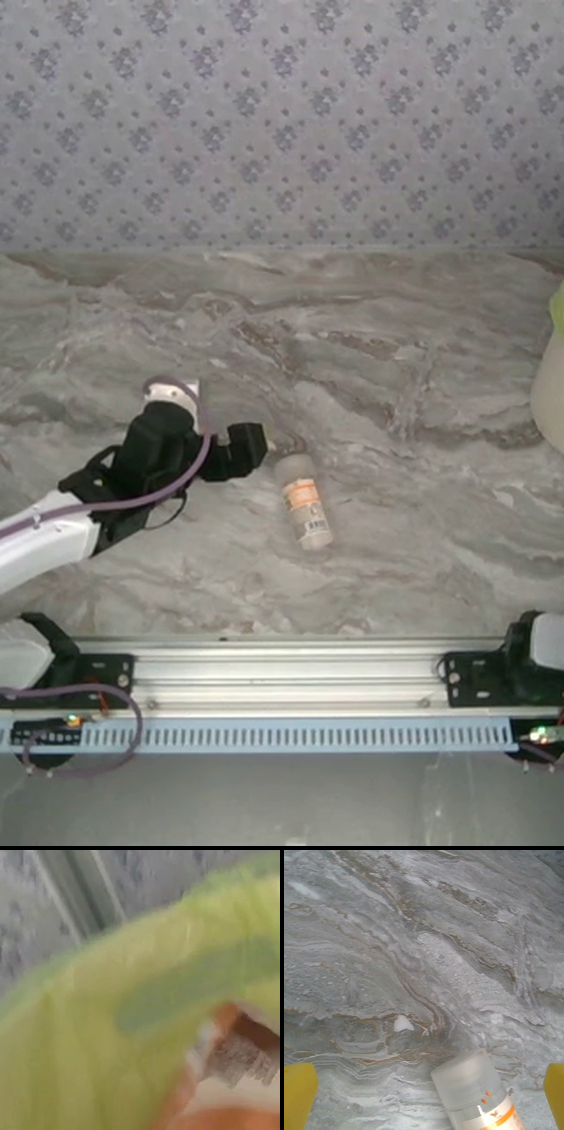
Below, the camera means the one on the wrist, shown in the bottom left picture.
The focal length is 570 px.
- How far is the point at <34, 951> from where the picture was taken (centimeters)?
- Approximately 52 cm
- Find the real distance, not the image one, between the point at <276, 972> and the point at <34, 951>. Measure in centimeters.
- Approximately 31 cm
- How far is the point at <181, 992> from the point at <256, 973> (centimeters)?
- Approximately 3 cm
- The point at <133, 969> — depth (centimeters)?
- Approximately 23 cm
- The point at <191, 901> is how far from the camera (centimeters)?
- Approximately 23 cm
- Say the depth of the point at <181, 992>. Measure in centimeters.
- Approximately 25 cm
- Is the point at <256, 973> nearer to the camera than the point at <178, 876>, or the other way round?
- The point at <256, 973>
